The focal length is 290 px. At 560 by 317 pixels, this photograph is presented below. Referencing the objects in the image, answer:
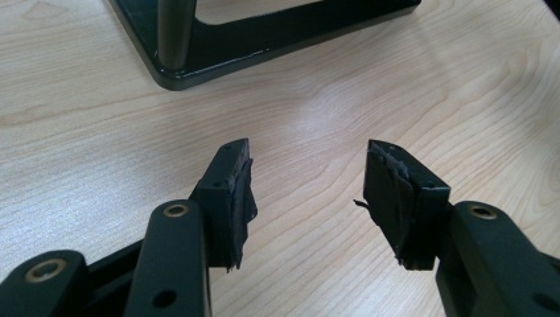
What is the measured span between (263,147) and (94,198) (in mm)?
94

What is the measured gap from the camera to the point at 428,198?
2.85 inches

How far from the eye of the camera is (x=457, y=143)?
250 millimetres

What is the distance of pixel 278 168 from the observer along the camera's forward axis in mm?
178

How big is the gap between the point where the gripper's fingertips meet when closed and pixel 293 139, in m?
0.079

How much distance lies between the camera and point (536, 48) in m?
0.369

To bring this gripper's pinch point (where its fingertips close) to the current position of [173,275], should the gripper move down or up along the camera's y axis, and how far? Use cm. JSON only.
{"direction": "down", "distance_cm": 1.9}

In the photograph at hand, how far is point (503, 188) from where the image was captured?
25.4 cm

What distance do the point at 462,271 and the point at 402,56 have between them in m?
0.238

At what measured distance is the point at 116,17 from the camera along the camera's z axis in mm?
172

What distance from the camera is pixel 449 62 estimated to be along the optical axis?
28.6 centimetres

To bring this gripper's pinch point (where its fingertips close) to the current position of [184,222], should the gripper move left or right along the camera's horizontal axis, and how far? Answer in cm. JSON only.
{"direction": "left", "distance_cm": 3.2}

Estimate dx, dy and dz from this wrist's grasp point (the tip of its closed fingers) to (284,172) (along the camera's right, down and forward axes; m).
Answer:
(-0.007, 0.007, 0.068)

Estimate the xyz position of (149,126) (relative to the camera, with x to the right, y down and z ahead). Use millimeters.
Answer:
(-72, -18, 158)

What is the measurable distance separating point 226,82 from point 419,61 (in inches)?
7.48

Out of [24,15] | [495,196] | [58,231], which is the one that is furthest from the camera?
[495,196]

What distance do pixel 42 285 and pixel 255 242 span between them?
11.5 cm

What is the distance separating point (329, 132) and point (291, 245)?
8.2 centimetres

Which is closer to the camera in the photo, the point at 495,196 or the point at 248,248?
the point at 248,248

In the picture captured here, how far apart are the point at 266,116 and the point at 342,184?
0.068m

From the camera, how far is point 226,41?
182mm

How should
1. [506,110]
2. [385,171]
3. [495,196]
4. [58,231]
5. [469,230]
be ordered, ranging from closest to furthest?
[469,230] < [385,171] < [58,231] < [495,196] < [506,110]

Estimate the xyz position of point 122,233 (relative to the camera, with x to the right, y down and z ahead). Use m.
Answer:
(-0.076, 0.036, 0.137)

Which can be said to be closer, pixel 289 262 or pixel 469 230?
pixel 469 230

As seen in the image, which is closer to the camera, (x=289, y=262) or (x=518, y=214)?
(x=289, y=262)

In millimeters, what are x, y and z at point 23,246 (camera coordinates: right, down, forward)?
(-110, 38, 122)

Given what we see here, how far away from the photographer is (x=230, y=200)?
75 mm
